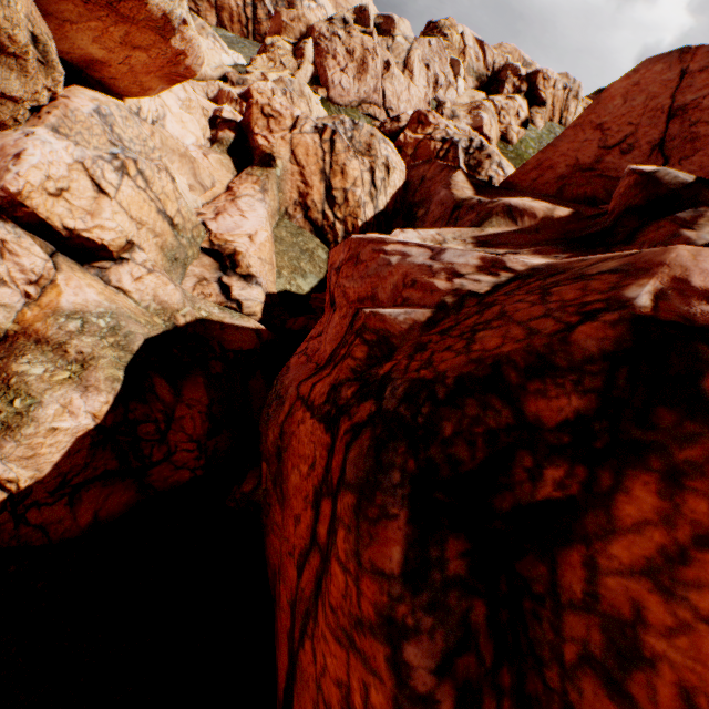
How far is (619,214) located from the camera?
13.5 meters

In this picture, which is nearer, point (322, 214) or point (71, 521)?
point (71, 521)

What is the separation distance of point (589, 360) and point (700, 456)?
1.30 meters

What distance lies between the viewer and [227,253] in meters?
17.6

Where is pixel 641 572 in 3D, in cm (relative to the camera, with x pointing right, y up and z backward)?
(264, -200, -325)

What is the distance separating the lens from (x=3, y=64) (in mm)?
10805

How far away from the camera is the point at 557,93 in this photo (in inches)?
1941

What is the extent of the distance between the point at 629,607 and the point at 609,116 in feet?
99.8

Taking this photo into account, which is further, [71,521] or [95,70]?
[95,70]

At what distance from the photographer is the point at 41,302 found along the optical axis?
36.2 ft

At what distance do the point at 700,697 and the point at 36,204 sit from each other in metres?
16.2

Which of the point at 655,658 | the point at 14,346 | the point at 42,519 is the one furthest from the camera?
the point at 14,346

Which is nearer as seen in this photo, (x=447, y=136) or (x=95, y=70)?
(x=95, y=70)

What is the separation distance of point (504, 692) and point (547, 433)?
286 centimetres

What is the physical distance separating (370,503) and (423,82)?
46.4 m

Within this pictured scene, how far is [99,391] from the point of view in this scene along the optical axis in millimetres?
10531

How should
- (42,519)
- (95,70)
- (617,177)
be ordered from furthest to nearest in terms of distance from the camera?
(617,177) → (95,70) → (42,519)

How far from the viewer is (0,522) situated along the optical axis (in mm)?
9297

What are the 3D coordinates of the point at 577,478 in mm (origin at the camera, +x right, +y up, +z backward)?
(2519, -1394, -4000)

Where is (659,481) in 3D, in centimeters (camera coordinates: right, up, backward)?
(289, -120, -336)

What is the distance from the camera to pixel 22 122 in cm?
1187

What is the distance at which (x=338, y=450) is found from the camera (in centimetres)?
595

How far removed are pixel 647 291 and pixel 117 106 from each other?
705 inches
